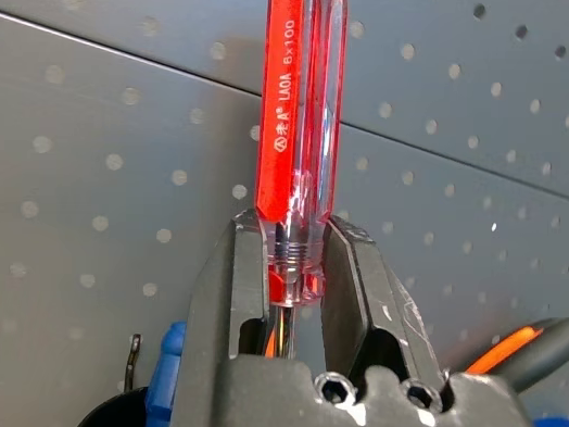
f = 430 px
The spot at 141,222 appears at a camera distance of 6.1 inches.
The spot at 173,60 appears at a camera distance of 5.6 inches.
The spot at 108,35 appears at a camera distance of 5.3 inches.
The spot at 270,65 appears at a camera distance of 4.7 inches.
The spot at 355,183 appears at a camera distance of 7.0 inches.
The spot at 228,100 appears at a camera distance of 6.0 inches.
